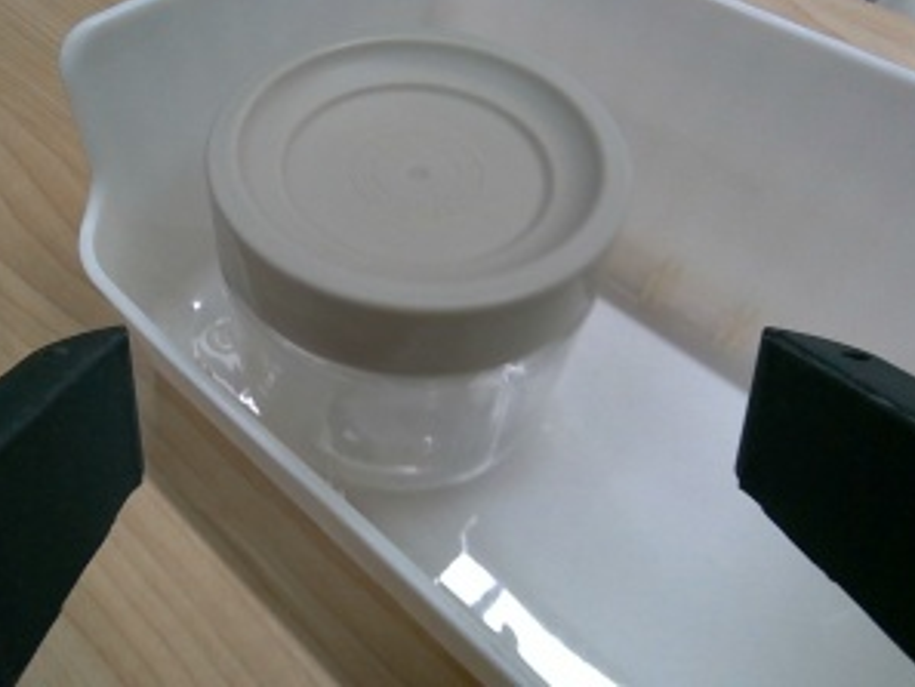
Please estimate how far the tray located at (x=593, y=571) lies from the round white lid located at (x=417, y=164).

4.4 in

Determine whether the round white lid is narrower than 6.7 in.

yes

